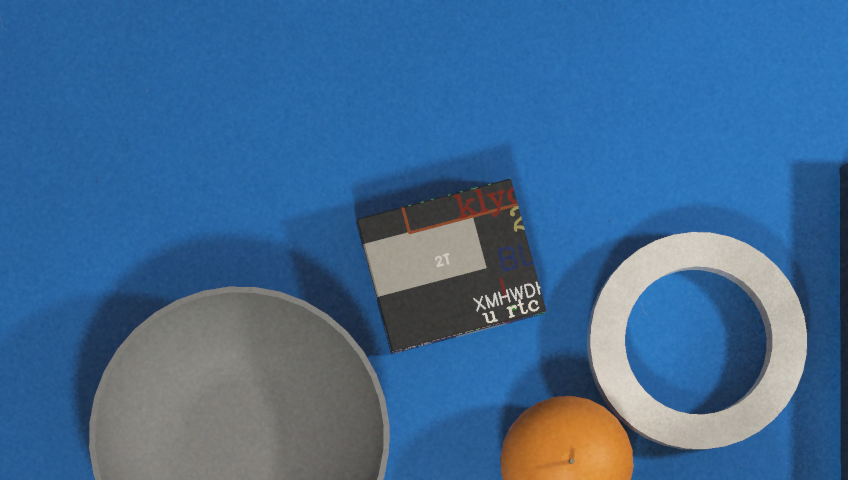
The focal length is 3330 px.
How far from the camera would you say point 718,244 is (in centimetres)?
170.9

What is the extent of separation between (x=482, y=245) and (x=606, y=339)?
0.262 ft

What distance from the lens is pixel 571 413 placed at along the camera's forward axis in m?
1.670

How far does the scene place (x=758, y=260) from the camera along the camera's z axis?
170.9 cm

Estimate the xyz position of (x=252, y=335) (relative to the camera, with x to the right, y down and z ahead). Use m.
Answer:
(-0.088, 0.049, 1.711)

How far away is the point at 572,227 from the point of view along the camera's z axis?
1.732 metres

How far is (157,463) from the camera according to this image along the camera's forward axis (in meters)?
1.710

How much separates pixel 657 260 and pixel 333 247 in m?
0.168

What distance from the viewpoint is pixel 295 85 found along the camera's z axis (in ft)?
5.690

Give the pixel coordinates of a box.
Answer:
(450, 266)

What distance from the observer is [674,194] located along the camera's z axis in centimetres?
173.5

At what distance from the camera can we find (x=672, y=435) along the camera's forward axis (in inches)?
66.95

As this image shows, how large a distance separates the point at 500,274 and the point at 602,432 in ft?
0.324

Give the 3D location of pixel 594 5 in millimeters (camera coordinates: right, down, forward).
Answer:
(89, -123, 1742)

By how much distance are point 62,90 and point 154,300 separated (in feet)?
0.393
